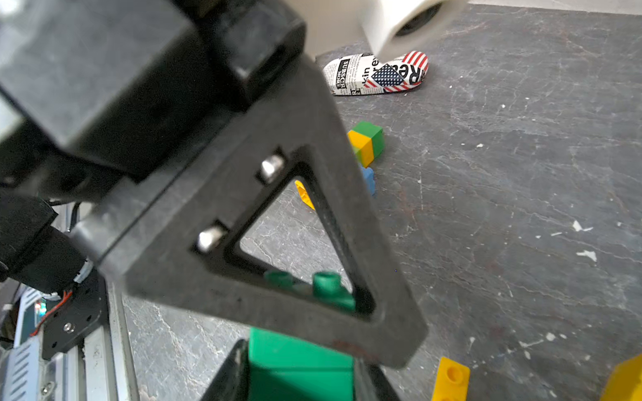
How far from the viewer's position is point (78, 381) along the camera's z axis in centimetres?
26.3

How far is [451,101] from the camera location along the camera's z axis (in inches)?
14.66

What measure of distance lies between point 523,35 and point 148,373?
61.3 centimetres

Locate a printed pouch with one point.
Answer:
(379, 73)

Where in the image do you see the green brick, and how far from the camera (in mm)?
[298, 395], 75 mm

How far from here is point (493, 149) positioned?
31.1 centimetres

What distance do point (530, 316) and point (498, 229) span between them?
0.231ft

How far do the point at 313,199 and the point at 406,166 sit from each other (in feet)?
0.898

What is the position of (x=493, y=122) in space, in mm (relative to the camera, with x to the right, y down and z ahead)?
(198, -85, 333)

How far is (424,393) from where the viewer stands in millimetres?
201

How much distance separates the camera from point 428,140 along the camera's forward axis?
13.43 inches

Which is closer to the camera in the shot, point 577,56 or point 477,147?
point 477,147

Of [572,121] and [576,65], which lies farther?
[576,65]

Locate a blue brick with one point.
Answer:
(367, 180)

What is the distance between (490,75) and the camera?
0.383 meters

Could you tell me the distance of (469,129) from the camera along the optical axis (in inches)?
13.25

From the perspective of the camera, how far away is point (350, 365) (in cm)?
7.7

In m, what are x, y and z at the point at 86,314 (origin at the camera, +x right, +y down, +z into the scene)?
(-0.265, 0.119, 0.298)

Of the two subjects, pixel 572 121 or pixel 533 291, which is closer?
pixel 533 291
